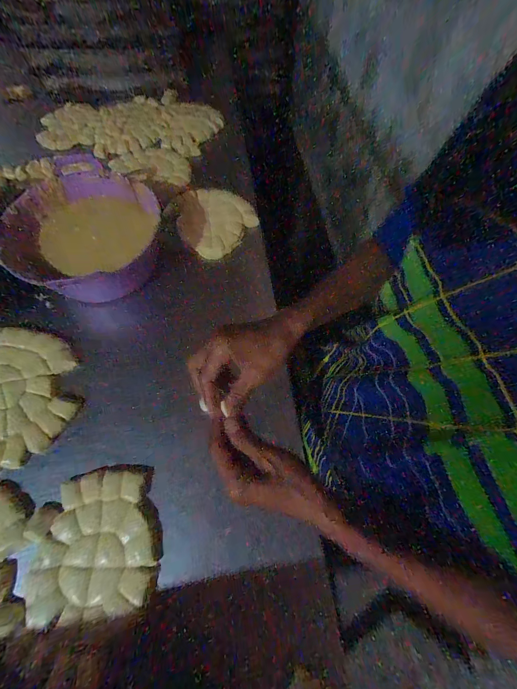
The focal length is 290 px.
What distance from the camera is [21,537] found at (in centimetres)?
40.0

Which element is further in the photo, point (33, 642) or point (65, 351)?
point (65, 351)

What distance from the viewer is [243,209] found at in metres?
0.68

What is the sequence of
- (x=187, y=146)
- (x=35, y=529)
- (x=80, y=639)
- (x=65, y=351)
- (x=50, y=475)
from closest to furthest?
(x=80, y=639) < (x=35, y=529) < (x=50, y=475) < (x=65, y=351) < (x=187, y=146)

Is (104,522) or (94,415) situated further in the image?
(94,415)

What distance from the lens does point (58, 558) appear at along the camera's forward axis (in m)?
0.40

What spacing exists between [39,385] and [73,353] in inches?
2.96

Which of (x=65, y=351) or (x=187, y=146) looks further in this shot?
(x=187, y=146)

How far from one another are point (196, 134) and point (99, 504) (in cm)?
93.1

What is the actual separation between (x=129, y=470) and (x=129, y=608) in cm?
17.0

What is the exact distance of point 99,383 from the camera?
20.65 inches

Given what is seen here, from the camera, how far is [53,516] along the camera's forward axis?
418mm

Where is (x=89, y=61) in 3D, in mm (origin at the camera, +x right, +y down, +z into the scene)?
(-428, -720, 728)

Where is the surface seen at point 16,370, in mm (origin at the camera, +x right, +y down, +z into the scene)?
(-424, 46, 502)

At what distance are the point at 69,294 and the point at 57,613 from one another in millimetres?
498

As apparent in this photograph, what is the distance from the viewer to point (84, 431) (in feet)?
1.61

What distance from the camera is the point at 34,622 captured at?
363 mm

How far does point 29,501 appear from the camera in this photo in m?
0.43

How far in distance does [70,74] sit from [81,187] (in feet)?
1.42

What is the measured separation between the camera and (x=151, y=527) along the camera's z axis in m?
0.41

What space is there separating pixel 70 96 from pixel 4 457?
0.98 meters

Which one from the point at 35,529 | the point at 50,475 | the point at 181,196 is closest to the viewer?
the point at 35,529

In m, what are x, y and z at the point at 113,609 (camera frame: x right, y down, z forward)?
(-0.187, 0.341, 0.369)
